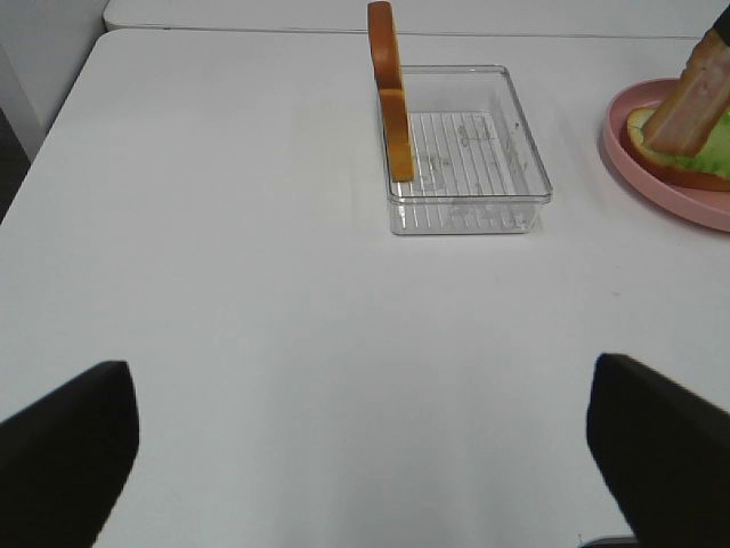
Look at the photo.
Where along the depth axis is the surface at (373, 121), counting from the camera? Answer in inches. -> Close to 23.0 inches.
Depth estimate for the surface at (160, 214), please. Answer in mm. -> About 488 millimetres from the camera.
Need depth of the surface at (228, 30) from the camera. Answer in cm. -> 69.0 centimetres.
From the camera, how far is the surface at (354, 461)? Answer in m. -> Looks like 0.355 metres.
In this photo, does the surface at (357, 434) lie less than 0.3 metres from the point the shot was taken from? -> Nope.
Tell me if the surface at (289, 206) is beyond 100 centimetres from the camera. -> Nope.
